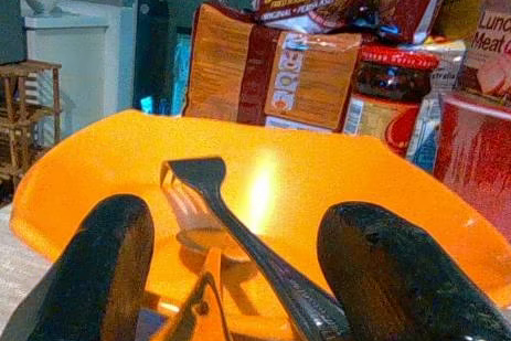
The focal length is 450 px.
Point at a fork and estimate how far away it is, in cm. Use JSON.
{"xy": [319, 319], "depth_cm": 9.5}
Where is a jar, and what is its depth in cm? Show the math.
Location: (393, 76)
Edges: (354, 86), (418, 105)
Size in the image = sqrt((418 - 354)**2 + (105 - 86)**2) = 67 px
Physical size ~ 5.0 cm
Depth = focal length * physical size / size in the image = 450 * 5.0 / 67 = 33.6 cm
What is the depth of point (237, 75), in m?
0.43
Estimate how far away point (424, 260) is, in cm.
7.1
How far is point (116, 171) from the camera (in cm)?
23.1
